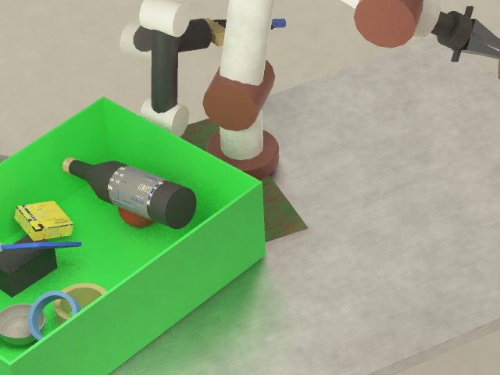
I want to know how far the box at (25, 266) is from the camera.
A) 3.5 m
B) 1.9 m
-> A) 3.5 m
Now find how far pixel (118, 330) is from pixel (80, 266). Answer in m.
-> 0.3 m
Estimate the distance that separates the bottle at (137, 191) and the phone at (41, 245).
A) 0.1 m
B) 0.2 m
-> B) 0.2 m
